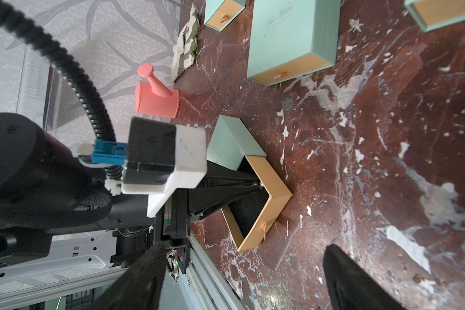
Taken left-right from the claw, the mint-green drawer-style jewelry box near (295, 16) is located 46 mm to the right.
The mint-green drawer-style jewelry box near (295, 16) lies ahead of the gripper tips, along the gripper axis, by 137 mm.
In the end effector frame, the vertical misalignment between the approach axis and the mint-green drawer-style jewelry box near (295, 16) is 109 mm up.
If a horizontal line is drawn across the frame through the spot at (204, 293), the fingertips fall above it.
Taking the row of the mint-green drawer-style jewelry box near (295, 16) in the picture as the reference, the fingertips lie below it.
